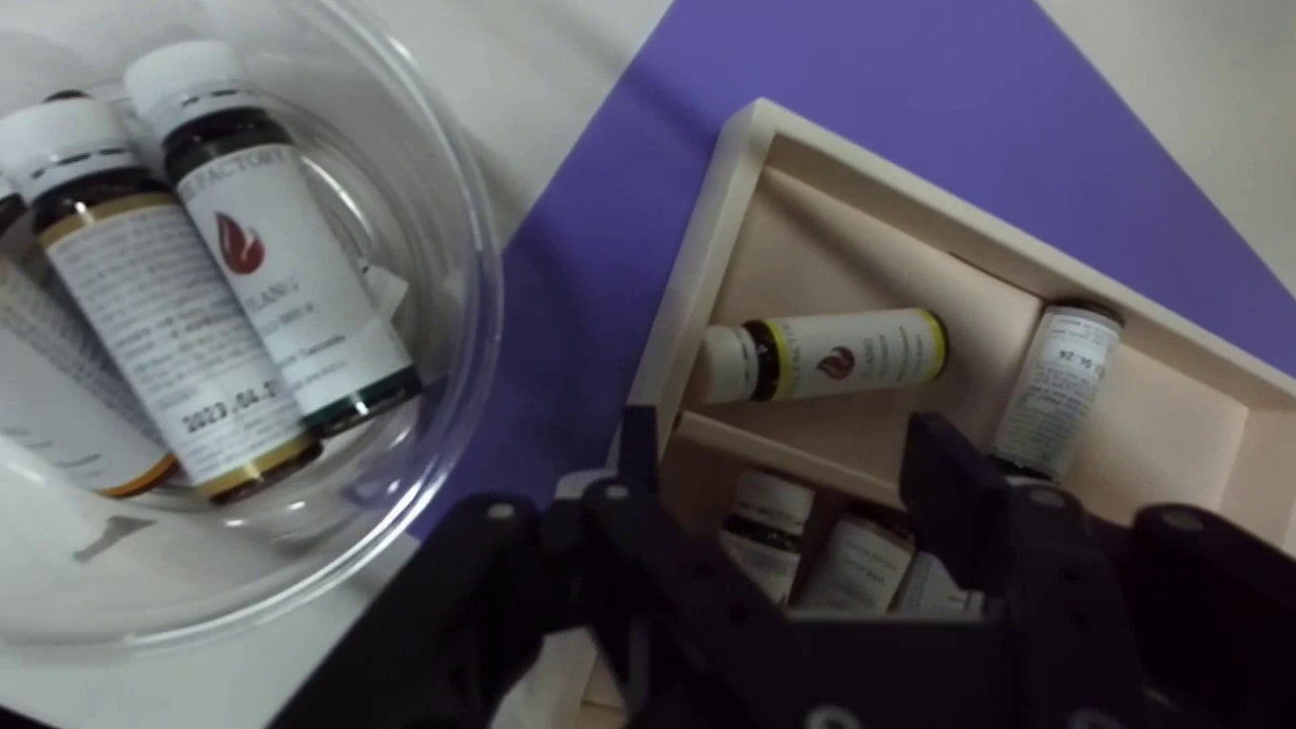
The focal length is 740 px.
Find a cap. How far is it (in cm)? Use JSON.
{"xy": [65, 140], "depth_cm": 13.3}
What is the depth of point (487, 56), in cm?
20.1
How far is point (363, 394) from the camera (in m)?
0.149
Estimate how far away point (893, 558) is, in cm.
22.0
